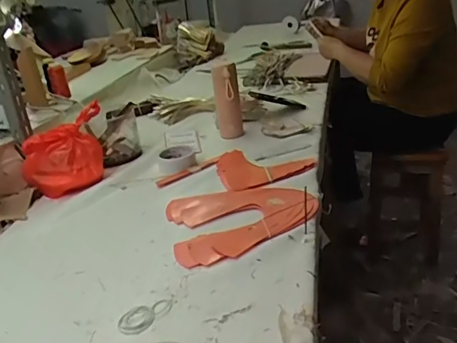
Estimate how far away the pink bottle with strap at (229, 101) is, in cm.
124.6
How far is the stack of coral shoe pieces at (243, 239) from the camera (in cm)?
85.8
